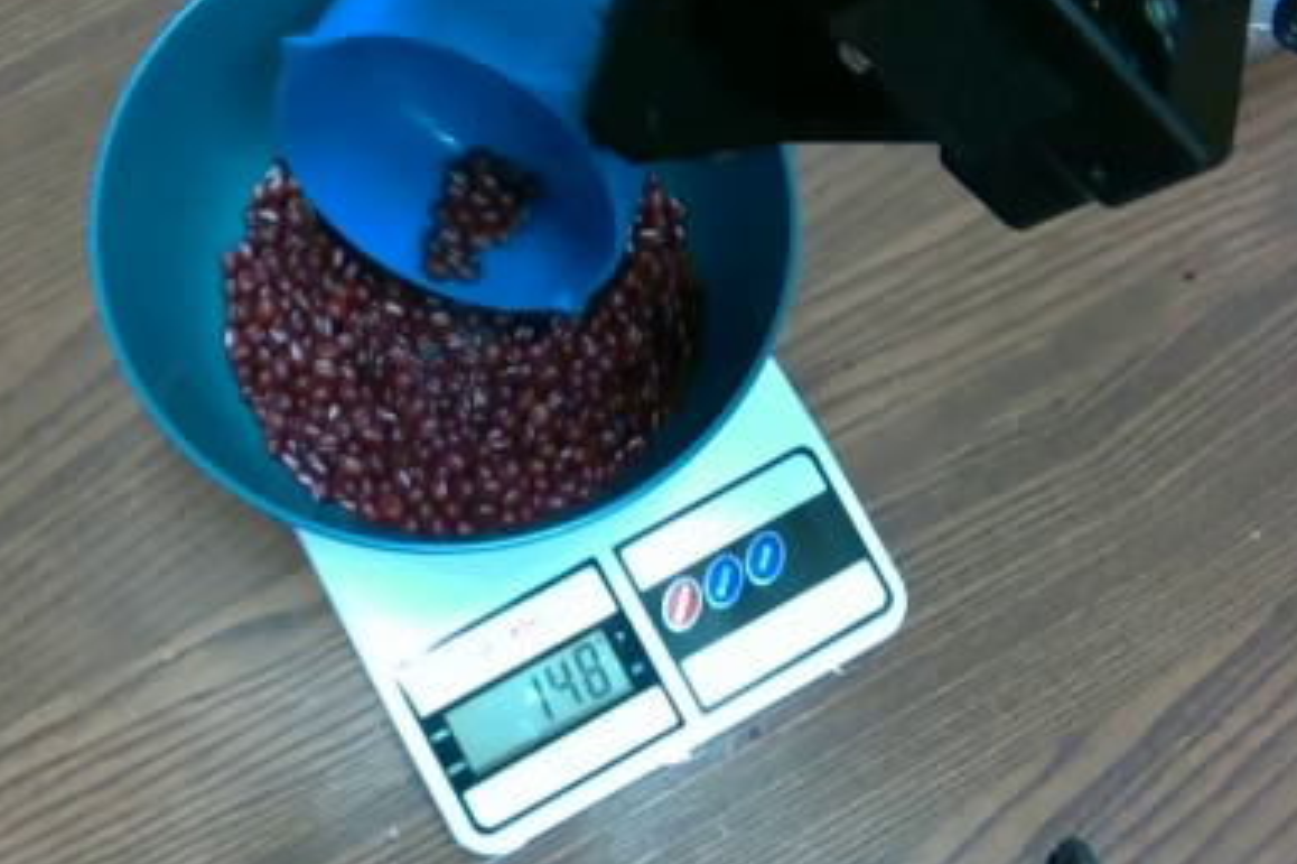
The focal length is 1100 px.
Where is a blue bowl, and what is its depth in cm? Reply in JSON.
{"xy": [189, 142], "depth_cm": 28.8}
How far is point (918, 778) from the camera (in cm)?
33.0
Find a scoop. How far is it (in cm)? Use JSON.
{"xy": [398, 109], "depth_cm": 26.1}
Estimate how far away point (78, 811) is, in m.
0.33
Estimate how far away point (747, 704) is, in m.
0.32
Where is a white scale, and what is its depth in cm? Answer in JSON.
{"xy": [579, 650], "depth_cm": 32.1}
